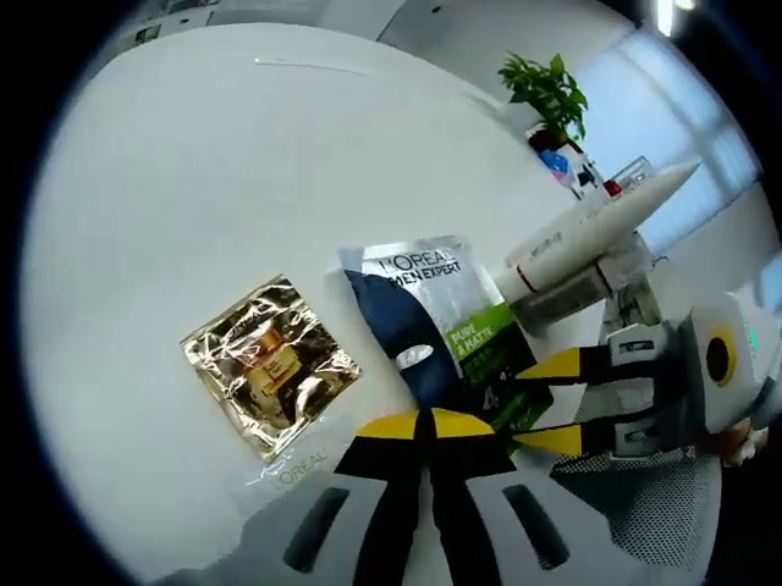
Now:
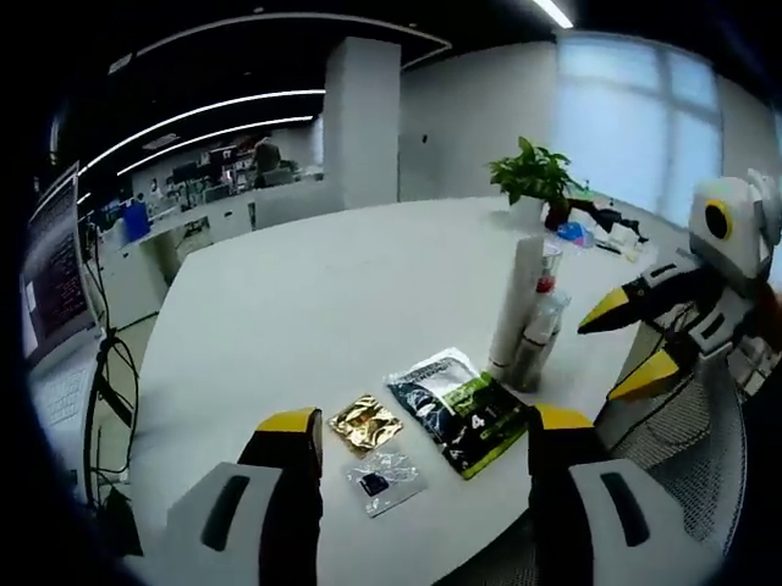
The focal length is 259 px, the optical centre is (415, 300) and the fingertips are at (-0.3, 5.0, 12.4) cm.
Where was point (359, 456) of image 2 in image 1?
[258, 451]
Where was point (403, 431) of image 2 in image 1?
[356, 386]
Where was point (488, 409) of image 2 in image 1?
[503, 377]
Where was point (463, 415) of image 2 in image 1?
[474, 383]
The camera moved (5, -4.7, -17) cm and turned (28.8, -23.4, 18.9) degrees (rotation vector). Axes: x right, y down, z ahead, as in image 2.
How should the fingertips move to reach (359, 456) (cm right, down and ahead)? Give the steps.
Same point in image 1: (258, 451)
Lens distortion: large, but it has little effect on this depth
Corrected for the turn = (258, 451) rotated by (-28.8, 23.4, -18.9) degrees = (432, 731)
Disparity in y = 731 - 456 = 275 px
Pixels from centre = 731 - 300 = 431 px
Depth = (focal length × move down - pixels from centre × move ahead) / disparity = (259 × (-4.7) - 431 × (-17)) / 275 = (-1217.3 - (-7327)) / 275 = 6109.7 / 275 = 22.2 cm
Right of the camera ≈ -5.7 cm
Down from the camera ≈ 15.7 cm
From the fingertips = (right, down, depth) - fingertips = (-5.7, 15.7, 22.2) - (-0.3, 5.0, 12.4) = (-5.4, 10.7, 9.8) cm
Between the fingers? no
